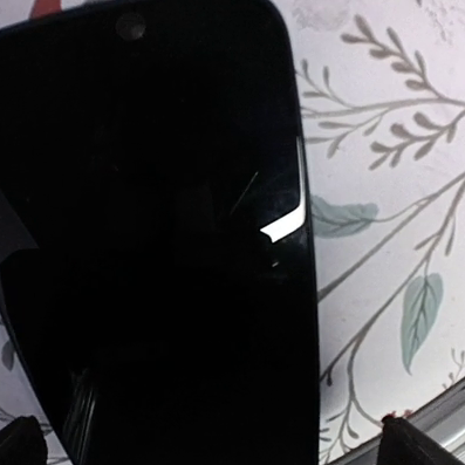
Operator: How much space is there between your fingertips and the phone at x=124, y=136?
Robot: 0.077 metres
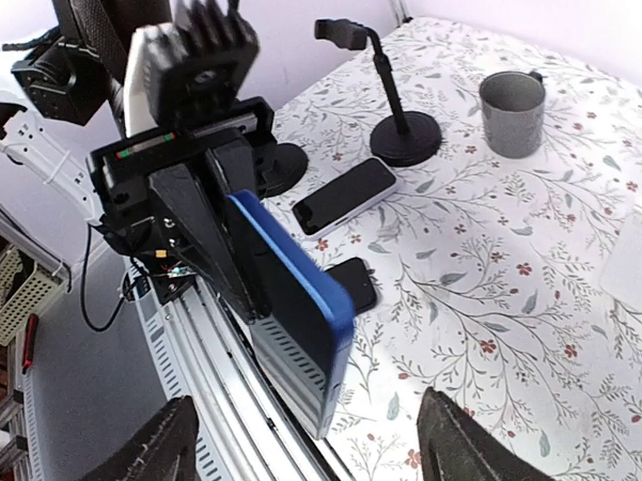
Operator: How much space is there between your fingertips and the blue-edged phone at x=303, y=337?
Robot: 0.033 metres
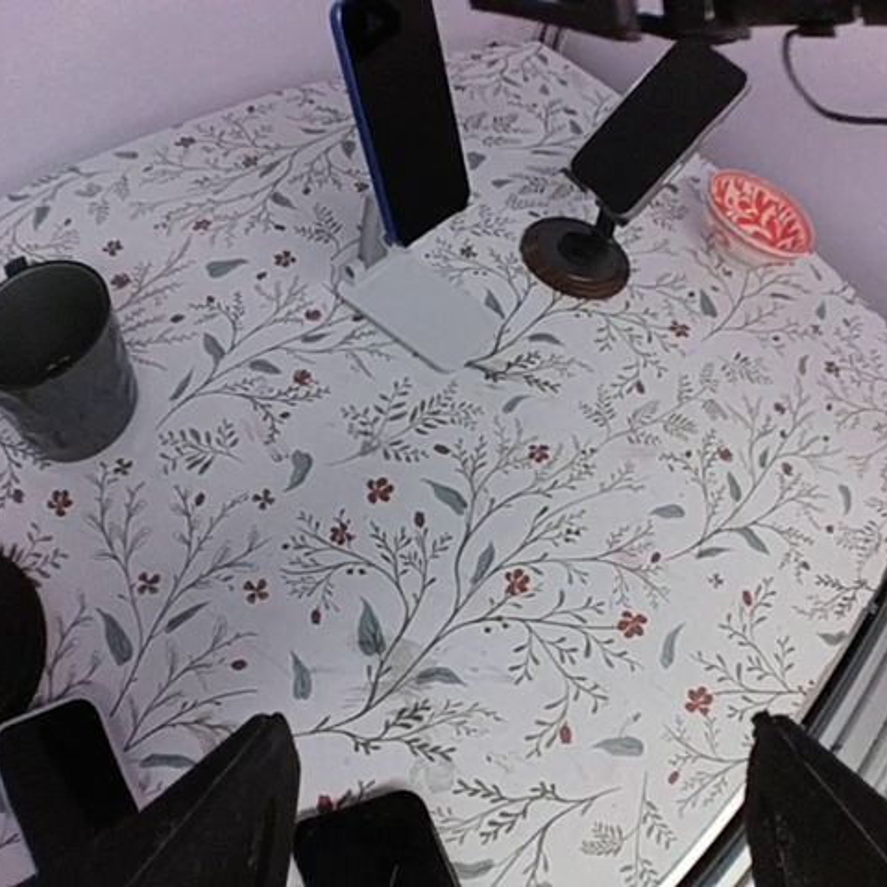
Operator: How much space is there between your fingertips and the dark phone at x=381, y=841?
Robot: 0.230 metres
